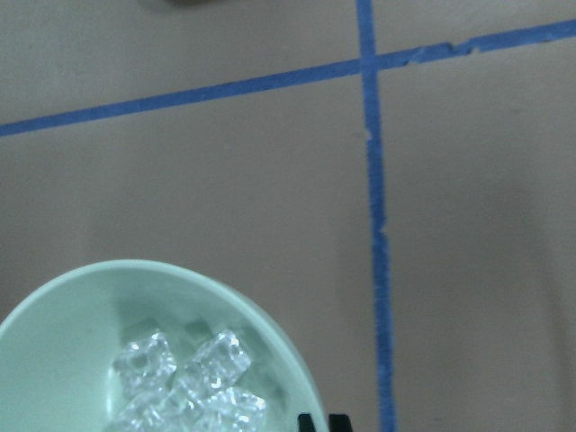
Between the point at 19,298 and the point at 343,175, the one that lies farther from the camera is the point at 19,298.
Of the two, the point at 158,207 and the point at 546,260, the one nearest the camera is the point at 546,260.
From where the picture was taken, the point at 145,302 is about 20.6 cm away.
